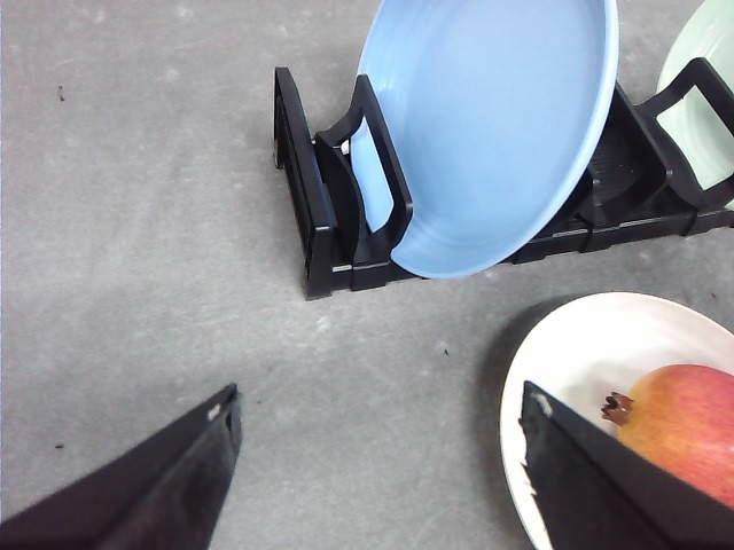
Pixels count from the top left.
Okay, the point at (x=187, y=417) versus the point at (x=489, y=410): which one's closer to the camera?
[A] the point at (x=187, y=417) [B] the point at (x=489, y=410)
A
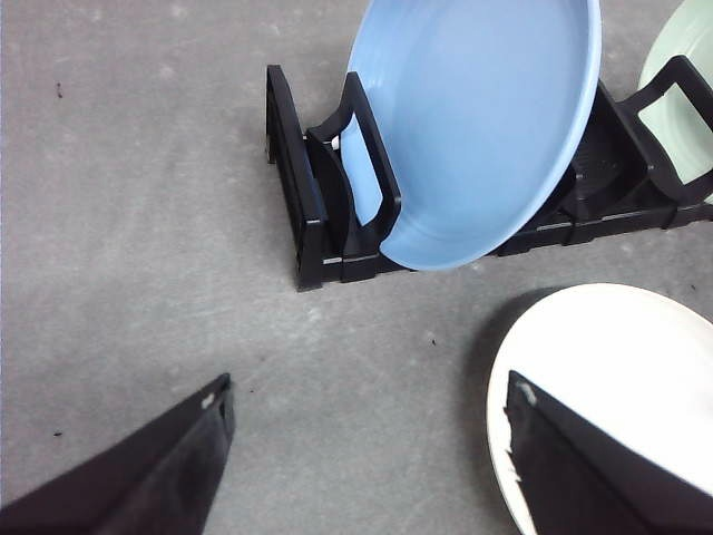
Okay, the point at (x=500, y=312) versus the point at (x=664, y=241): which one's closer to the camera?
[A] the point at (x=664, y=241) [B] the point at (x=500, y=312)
B
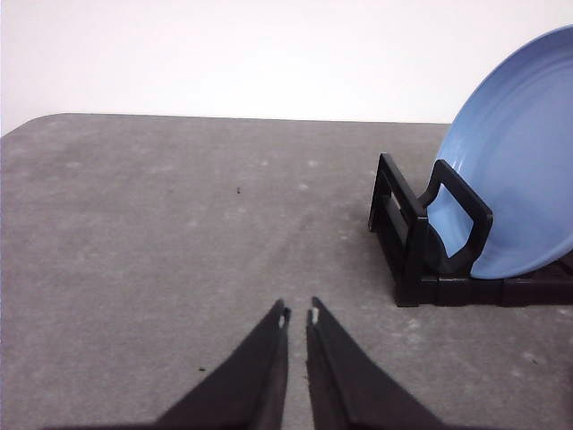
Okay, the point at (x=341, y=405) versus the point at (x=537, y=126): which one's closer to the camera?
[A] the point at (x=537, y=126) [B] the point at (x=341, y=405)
B
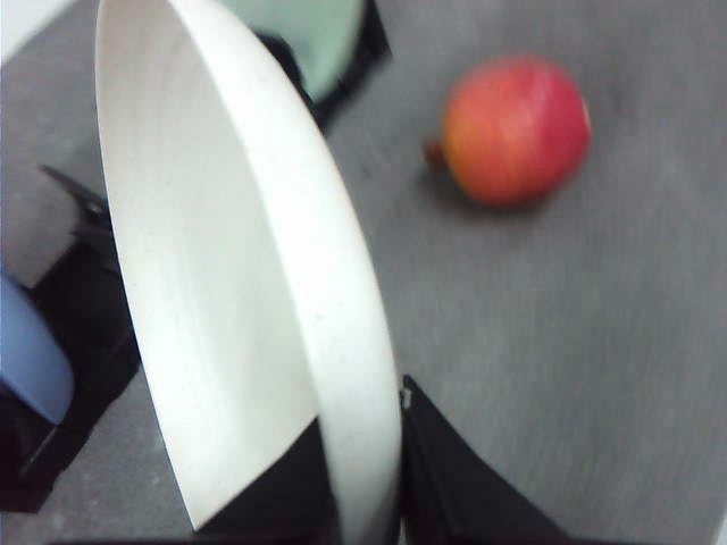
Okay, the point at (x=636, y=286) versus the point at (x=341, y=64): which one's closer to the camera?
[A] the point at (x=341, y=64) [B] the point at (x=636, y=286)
B
